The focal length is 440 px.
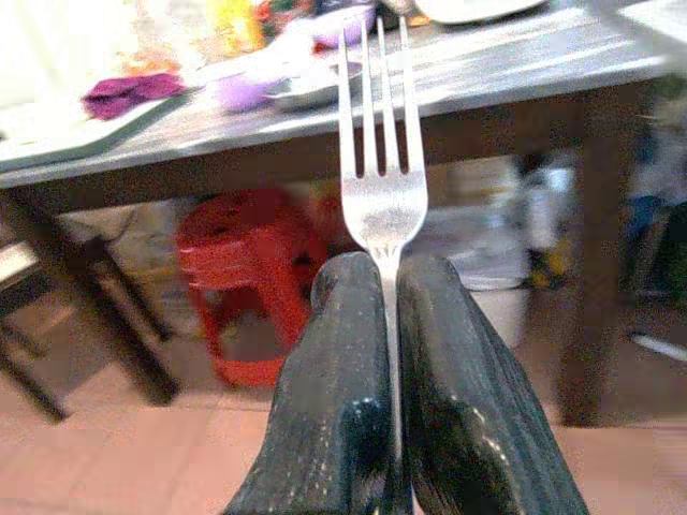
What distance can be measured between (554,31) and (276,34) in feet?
2.063

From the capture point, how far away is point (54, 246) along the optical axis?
2.904ft

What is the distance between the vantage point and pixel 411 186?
11.5cm

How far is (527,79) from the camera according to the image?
49.2cm

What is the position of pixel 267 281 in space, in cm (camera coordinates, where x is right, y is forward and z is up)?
(-16.1, 92.9, -6.6)

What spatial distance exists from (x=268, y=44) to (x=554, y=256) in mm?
824

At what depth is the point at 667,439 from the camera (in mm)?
828

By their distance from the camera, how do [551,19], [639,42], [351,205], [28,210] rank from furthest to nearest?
[28,210], [551,19], [639,42], [351,205]

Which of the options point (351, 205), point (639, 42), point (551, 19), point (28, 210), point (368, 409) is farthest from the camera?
point (28, 210)

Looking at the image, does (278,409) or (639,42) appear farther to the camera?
(639,42)

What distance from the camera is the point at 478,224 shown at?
1.074 m

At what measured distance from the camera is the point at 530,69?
52.0 cm

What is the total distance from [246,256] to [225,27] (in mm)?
578

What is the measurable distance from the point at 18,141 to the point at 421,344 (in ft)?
3.395

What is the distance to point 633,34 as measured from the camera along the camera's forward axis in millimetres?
542

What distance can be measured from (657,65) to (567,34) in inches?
7.68

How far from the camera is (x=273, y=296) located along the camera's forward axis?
0.945 metres

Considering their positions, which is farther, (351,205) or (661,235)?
(661,235)

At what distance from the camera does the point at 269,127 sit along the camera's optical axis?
58.8 cm

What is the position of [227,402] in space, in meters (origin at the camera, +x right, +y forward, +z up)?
(-0.307, 1.144, -0.401)

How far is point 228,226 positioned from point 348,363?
904mm

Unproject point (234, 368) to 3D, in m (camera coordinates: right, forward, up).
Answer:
(-0.270, 1.079, -0.293)
